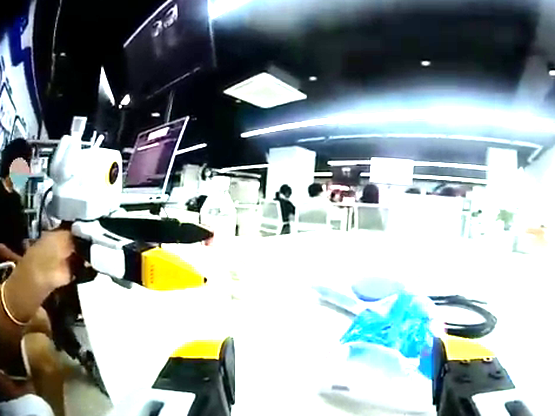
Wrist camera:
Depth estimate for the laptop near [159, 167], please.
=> ~69.0 cm
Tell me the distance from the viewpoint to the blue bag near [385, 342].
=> ~13.4 cm
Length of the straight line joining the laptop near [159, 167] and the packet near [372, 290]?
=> ~66.1 cm
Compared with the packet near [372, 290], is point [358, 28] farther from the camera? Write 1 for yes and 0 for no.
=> 1
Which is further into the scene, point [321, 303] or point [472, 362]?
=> point [321, 303]
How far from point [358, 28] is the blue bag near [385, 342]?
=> ~279.6 cm
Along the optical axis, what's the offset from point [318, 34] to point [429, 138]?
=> ~225.8 cm
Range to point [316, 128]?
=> ~494.9 cm
